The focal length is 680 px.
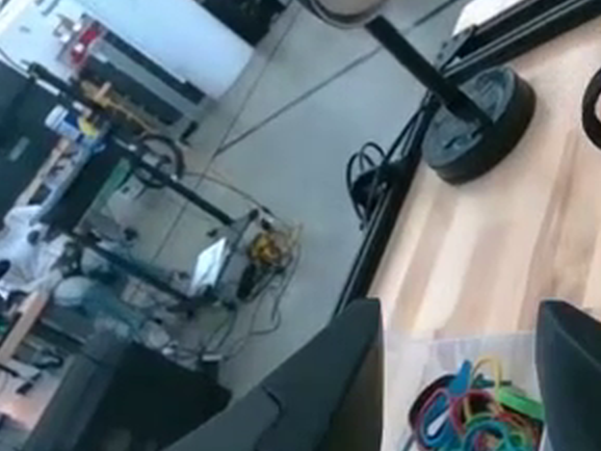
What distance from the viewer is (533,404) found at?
0.36 metres

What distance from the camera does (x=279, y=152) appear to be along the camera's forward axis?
174.24 inches

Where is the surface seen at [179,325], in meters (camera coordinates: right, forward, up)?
(-0.625, 3.720, -0.529)

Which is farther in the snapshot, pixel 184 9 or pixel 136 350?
pixel 184 9

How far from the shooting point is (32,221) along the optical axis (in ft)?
10.95

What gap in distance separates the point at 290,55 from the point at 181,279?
2233 millimetres

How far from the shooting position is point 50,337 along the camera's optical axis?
299.3 centimetres

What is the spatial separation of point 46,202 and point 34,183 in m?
0.10

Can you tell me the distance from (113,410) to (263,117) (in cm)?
286.3

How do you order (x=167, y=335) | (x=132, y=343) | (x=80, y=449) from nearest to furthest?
(x=80, y=449)
(x=132, y=343)
(x=167, y=335)

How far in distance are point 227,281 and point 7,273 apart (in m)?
1.02

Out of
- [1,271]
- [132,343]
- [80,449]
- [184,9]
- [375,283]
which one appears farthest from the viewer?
[184,9]

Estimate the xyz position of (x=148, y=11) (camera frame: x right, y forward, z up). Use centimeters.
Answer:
(-108.1, 505.2, 155.5)

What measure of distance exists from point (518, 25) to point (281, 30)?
5348 mm

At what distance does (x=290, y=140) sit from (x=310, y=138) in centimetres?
30.4

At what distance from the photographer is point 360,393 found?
78mm

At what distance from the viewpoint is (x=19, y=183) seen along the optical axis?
3258 mm

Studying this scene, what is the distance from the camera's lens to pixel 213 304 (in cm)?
369.0

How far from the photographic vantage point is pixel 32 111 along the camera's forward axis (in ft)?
10.69

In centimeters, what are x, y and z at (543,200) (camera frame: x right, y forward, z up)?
(19.7, 52.4, 2.0)

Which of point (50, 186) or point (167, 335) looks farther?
point (167, 335)

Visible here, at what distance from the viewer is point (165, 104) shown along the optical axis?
17.093 feet
